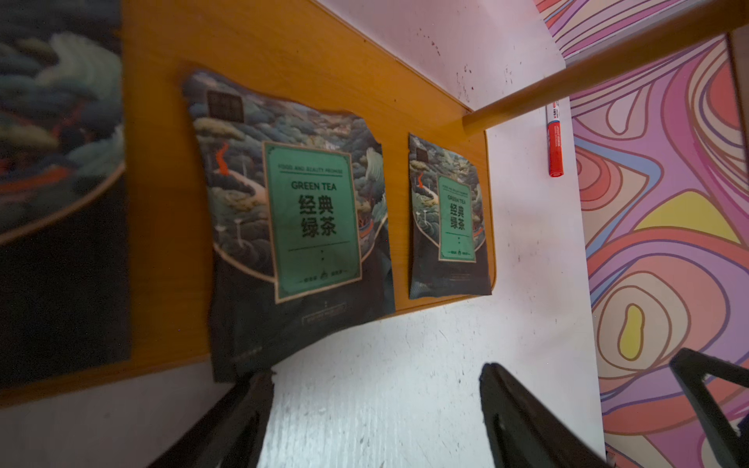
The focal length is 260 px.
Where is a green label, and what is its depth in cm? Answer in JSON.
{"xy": [308, 176], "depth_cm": 9.9}
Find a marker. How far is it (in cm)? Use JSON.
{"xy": [555, 117], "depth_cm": 37.9}
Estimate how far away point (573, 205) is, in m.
0.443
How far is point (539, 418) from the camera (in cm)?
6.7
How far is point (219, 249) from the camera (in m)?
0.078
